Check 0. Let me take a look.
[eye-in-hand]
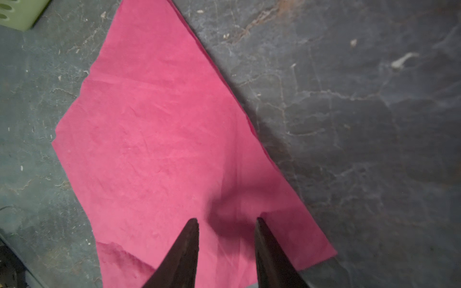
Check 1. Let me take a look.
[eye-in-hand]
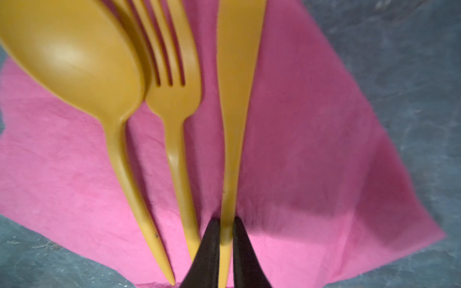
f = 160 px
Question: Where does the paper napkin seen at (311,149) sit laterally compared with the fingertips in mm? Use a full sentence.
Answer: The left/right displacement of the paper napkin seen at (311,149) relative to the tool tip is 37 mm to the right.

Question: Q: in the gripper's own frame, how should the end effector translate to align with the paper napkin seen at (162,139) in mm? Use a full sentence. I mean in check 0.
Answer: Getting the TCP in line with the paper napkin seen at (162,139) takes 45 mm to the left and 34 mm up.

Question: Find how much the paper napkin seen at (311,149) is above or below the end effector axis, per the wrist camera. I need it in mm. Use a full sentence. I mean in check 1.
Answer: Measured in the wrist cam image, the paper napkin seen at (311,149)'s vertical distance from the end effector's aim line is 53 mm up.

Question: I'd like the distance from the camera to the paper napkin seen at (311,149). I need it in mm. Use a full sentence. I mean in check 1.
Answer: The camera sees the paper napkin seen at (311,149) at a depth of 67 mm.

